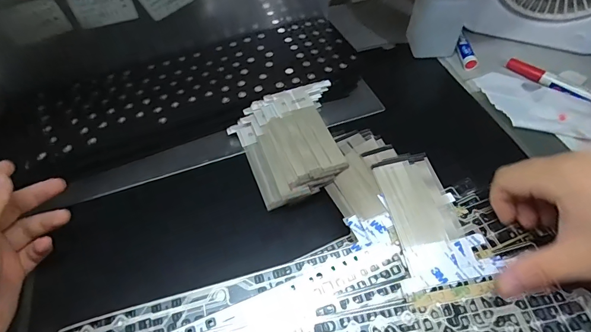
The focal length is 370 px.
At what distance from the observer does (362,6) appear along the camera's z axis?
0.569 metres

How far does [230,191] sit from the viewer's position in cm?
35.7

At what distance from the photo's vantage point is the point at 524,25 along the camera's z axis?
1.588ft

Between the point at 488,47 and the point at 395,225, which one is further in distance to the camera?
the point at 488,47

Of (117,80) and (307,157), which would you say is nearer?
(307,157)

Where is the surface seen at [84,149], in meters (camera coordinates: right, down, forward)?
(-0.212, -0.017, 0.369)

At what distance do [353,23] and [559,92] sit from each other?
0.278 m

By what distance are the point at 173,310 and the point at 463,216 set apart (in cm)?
23.6

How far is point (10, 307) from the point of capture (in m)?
0.281

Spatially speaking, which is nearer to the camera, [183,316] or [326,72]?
[183,316]

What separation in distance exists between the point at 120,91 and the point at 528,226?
0.429 m

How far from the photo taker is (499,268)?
26.8 cm

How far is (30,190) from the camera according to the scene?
306 millimetres

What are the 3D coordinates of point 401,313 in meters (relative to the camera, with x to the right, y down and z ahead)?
(0.073, 0.101, 0.252)

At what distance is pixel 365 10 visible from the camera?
1.847 feet

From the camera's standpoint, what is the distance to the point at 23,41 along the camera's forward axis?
0.395 meters

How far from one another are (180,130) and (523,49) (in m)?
0.464

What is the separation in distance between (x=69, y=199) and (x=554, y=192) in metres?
0.391

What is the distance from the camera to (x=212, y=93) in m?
0.410

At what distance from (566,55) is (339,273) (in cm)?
45.6

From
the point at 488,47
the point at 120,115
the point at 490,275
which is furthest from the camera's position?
the point at 488,47

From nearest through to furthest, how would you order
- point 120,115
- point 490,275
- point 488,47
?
point 490,275 < point 120,115 < point 488,47

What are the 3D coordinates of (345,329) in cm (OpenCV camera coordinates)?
(3.3, 11.0, 24.7)
